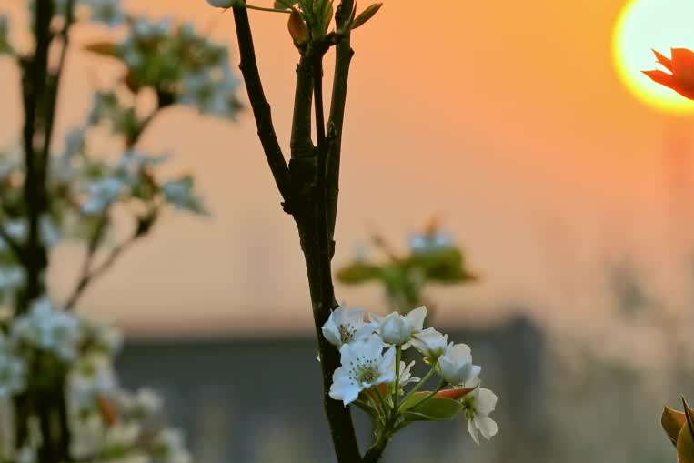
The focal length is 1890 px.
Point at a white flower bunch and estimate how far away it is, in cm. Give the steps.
Location: (396, 376)
Endpoints: (321, 329), (496, 425)
Size in the image = √((496 − 321)² + (425 − 329)²) = 200 px
True size ≈ 9.5 cm
Depth = focal length × true size / size in the image = 1890 × 9.5 / 200 = 89.8 cm
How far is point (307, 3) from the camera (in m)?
0.882
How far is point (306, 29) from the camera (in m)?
0.883
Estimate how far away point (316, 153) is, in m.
0.848
